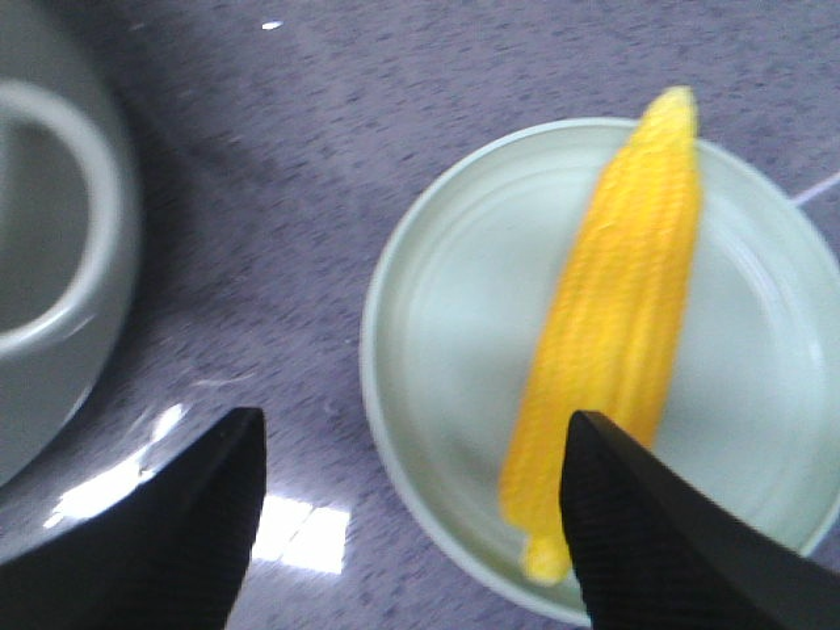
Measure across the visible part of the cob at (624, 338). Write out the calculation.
Physical span ≈ 4.8 cm
Opposite edges: (546, 316), (676, 353)
Apparent span = sqrt((676 - 546)^2 + (353 - 316)^2) = 135 px
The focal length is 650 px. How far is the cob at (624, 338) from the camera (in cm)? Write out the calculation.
Depth = focal length * physical span / apparent span = 650 * 4.8 / 135 = 23.1 cm
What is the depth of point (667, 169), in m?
0.241
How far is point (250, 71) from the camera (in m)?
0.296
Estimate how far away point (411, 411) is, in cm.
26.0
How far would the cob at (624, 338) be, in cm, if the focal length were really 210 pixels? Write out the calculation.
Depth = focal length * physical span / apparent span = 210 * 4.8 / 135 = 7.5 cm
